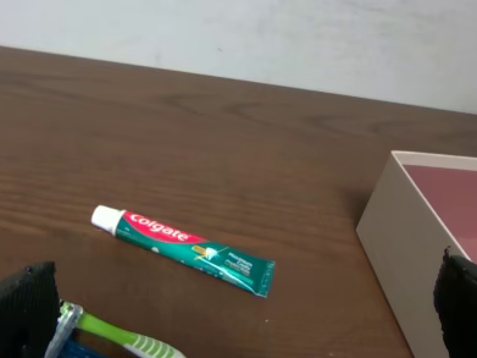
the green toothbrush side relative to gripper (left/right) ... left
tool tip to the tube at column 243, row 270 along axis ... 15.2 cm
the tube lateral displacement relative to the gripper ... 0.3 cm to the right
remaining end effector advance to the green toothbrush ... 9.3 cm
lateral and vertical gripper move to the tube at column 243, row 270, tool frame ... 0.3 cm to the right, 14.7 cm down
